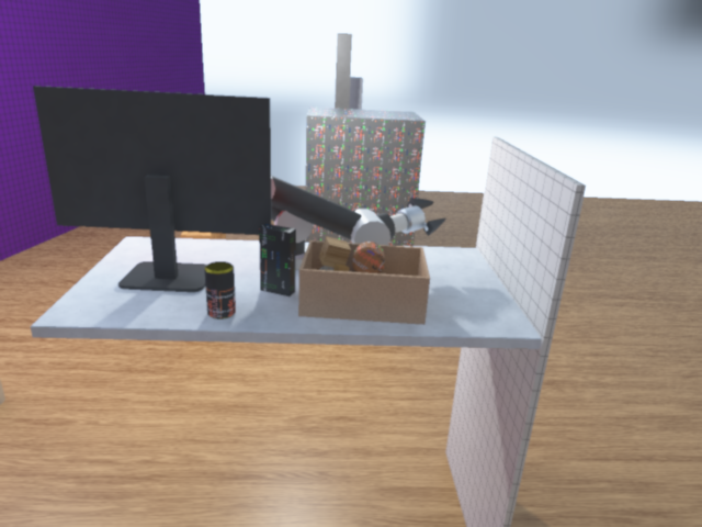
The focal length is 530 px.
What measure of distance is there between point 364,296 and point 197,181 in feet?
1.665

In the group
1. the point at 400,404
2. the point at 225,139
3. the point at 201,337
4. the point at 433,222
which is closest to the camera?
the point at 201,337

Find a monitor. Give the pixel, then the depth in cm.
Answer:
[157, 169], 129.8 cm

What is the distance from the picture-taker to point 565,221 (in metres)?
1.103

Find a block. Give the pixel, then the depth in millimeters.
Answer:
(333,251), 1281 millimeters

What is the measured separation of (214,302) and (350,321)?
0.316 m

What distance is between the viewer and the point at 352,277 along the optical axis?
1202 mm

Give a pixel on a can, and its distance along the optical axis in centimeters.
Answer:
(219, 290), 118.4 centimeters

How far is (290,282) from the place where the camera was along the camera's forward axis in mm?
1326

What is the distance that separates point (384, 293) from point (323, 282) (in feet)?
0.473

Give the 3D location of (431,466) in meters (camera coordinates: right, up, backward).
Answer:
(0.309, -0.775, -2.011)

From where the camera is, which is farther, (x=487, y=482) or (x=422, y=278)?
(x=487, y=482)

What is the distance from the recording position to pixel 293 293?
1.357 m

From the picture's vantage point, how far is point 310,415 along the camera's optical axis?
2251mm

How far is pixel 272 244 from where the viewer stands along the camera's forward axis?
130.3 cm

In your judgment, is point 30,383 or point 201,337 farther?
point 30,383

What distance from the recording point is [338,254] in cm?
128.6

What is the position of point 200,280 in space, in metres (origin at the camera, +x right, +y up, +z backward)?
(-0.397, -0.045, -1.383)

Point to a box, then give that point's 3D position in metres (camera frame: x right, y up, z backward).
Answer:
(278, 259), at (-0.182, 0.010, -1.313)

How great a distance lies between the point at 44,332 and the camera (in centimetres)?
115.5

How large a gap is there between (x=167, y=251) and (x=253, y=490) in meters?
0.984
